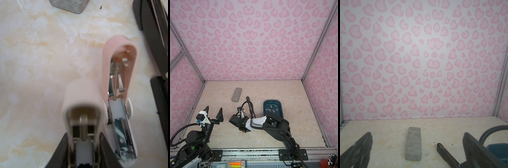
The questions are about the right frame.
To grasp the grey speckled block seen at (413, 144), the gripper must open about 6.5 cm.
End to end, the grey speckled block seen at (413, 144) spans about 15.1 cm.
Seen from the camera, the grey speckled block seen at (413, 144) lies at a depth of 41.3 cm.
